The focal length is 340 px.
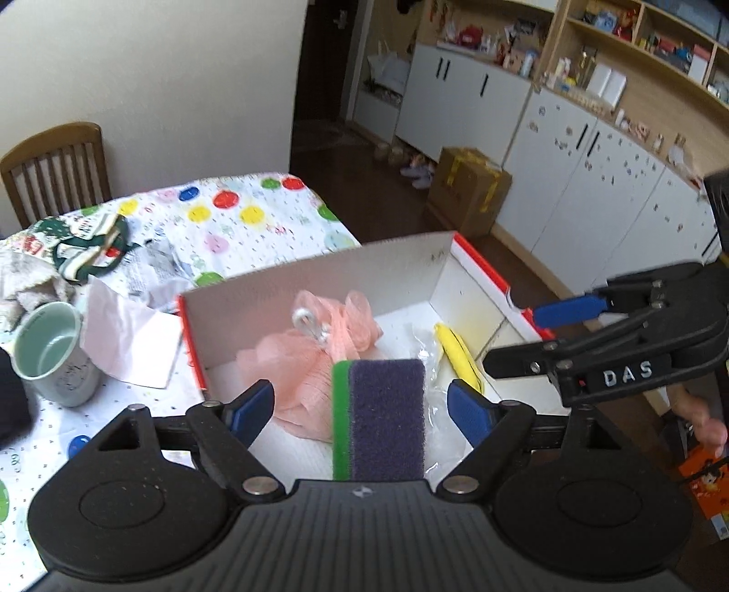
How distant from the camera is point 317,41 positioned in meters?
2.251

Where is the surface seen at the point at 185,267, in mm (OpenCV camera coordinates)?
(-226, -46, 397)

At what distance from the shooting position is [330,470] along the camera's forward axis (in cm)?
26.7

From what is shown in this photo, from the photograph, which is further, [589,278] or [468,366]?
[589,278]

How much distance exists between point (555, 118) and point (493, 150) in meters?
0.471

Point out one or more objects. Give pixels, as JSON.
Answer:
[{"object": "pink net bath puff", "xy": [315, 346]}]

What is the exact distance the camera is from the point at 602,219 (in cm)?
135.0

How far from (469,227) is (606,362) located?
1901mm

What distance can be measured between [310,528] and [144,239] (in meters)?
0.497

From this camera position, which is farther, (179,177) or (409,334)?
(179,177)

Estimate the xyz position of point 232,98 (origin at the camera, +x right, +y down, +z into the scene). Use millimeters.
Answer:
(-464, -742, 1007)

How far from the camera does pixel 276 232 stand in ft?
1.550

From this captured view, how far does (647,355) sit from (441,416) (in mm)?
236

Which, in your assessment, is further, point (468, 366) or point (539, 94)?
point (539, 94)

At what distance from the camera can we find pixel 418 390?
25.5 centimetres

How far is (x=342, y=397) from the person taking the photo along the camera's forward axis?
233mm

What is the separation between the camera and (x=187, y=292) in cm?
23.7

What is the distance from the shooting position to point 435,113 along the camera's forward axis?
2.039 metres
